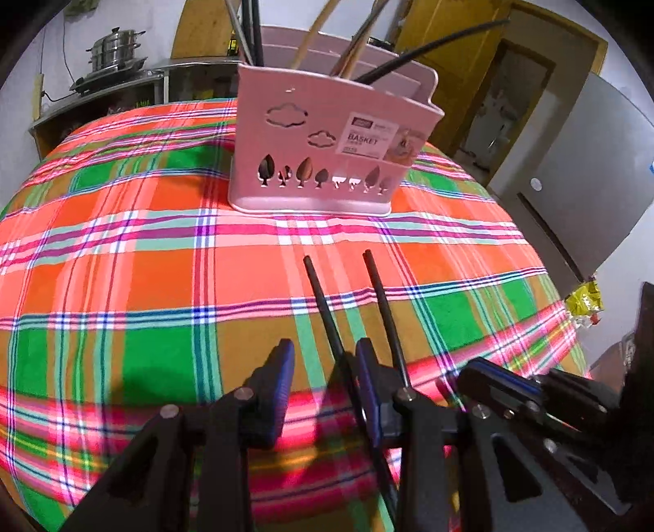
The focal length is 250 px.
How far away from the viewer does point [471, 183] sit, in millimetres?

336 mm.

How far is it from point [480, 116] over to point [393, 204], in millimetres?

Roughly 3662 mm.

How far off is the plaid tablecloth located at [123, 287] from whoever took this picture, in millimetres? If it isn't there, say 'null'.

Its depth is about 116 mm.

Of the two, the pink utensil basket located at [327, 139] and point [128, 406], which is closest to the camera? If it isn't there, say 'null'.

Point [128, 406], it seems.

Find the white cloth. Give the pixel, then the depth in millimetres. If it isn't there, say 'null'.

null

